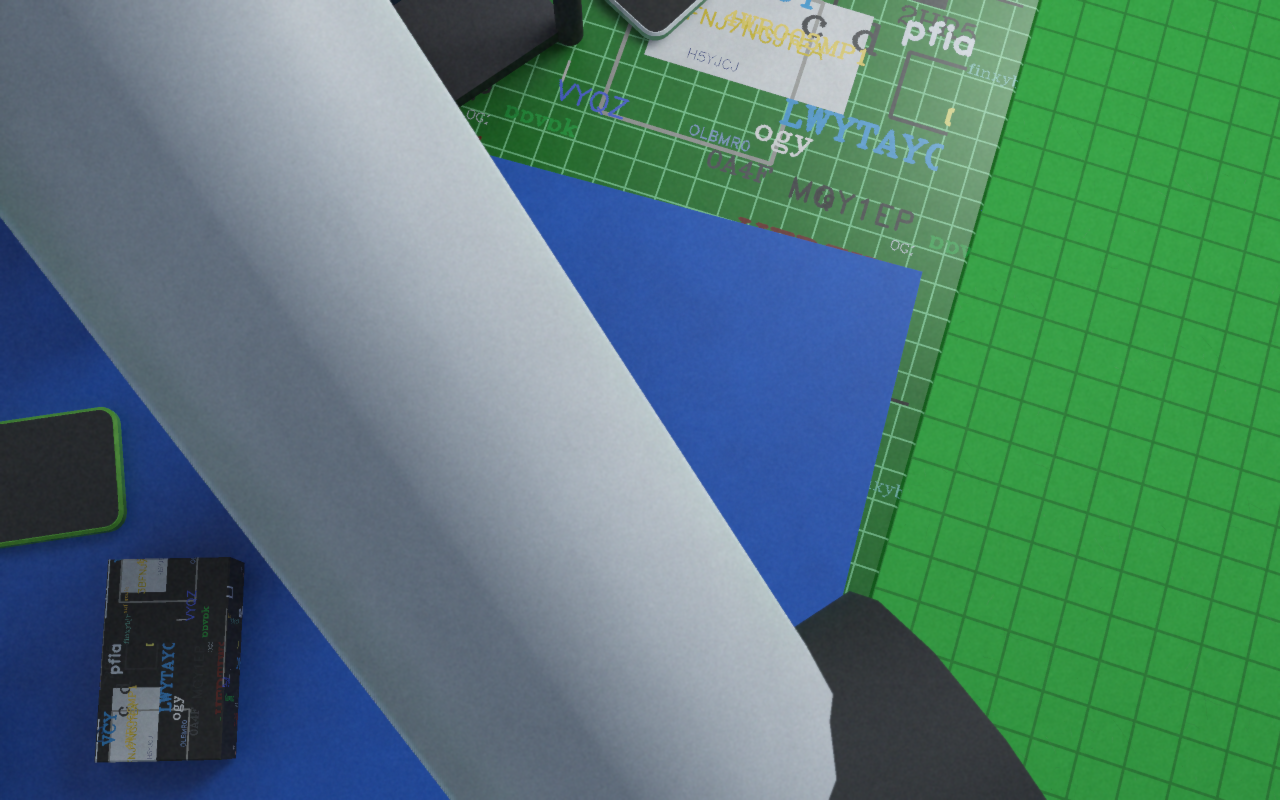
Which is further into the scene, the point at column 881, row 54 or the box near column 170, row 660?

the point at column 881, row 54

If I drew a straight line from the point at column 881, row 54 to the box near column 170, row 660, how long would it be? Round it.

52cm

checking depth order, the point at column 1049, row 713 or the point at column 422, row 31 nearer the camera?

the point at column 422, row 31

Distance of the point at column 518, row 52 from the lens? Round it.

78cm

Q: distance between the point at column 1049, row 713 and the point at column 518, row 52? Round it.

101cm

